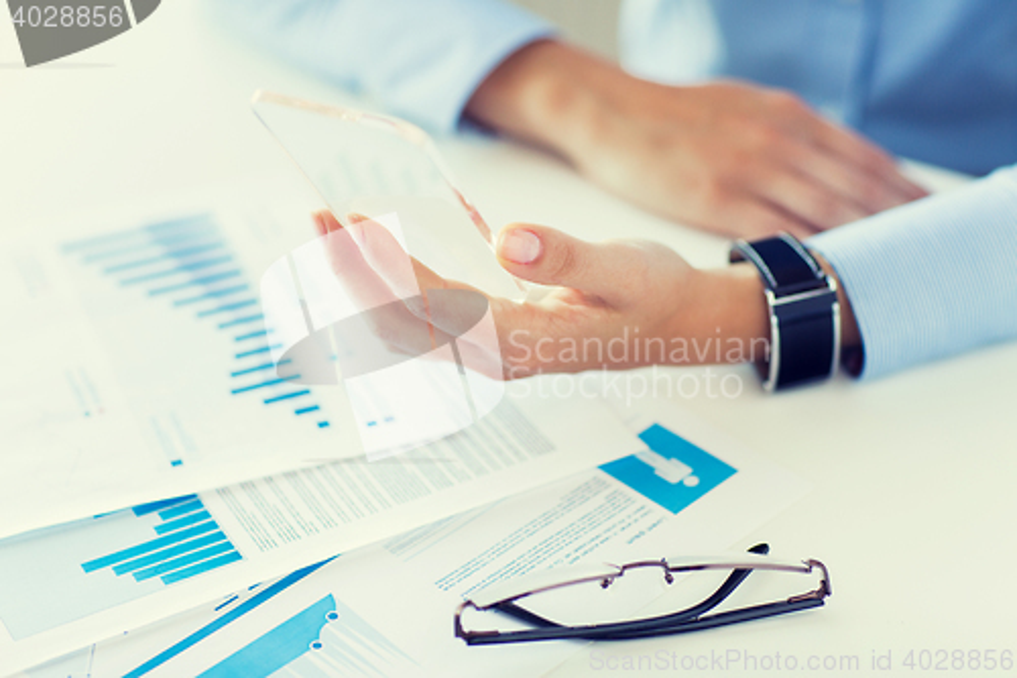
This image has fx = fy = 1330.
does the eyeglasses sit closer to the lens than the wristwatch does yep
Distance from the eyeglasses at x=631, y=573 to the wristwatch at x=794, y=312? 15.2 cm
Please tell me the depth of the spot at x=332, y=88 as seen from the camera. 78.5 cm
How far into the scene is the spot at x=513, y=487, counting from the camera? 50.4 cm
How far from the spot at x=332, y=88 is the spot at x=470, y=450? 33.7 cm
The spot at x=470, y=450 is how far from the camera? 52.3 cm
Estimate how far from the lens the spot at x=72, y=424 is. 52.6 cm
